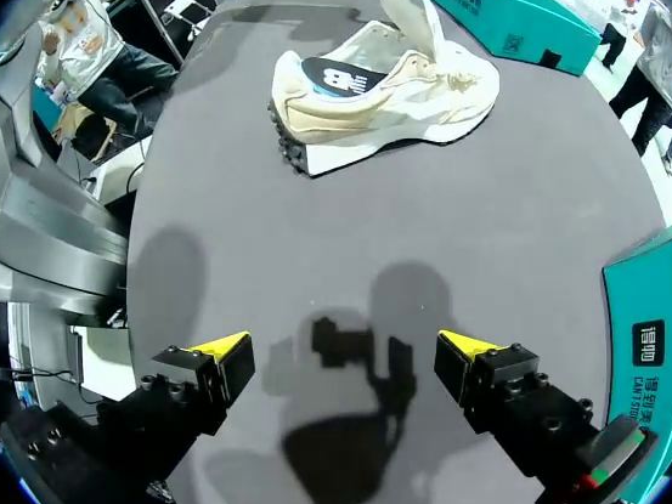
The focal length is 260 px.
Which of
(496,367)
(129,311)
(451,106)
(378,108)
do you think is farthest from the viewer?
(129,311)

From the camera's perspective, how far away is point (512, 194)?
0.235 m

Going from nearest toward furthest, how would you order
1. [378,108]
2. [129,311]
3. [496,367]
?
[496,367], [378,108], [129,311]

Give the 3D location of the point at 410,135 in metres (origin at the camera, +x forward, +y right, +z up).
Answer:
(0.251, 0.080, 0.126)

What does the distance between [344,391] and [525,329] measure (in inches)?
7.39

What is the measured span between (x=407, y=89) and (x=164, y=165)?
13.21 inches

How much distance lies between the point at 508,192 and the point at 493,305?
12.8 centimetres

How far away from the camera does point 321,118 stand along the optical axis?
199 mm

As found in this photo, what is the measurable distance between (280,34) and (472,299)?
553 millimetres

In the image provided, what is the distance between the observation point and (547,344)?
189 mm

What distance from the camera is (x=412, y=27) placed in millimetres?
162

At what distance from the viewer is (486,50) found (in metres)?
0.305

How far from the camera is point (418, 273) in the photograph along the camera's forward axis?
227mm

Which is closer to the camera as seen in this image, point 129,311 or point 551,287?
point 551,287

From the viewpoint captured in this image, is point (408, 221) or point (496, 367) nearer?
point (496, 367)

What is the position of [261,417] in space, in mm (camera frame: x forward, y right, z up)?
(206, -73, -161)

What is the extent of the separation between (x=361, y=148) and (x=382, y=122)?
0.042 meters

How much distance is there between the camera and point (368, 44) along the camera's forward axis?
0.650ft

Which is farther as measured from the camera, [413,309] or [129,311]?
[129,311]

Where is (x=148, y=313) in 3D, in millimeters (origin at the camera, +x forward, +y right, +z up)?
(246, -227, -77)

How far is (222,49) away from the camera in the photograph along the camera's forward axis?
1.241 ft

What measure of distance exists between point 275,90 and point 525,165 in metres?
0.293

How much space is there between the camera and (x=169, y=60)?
1071 millimetres
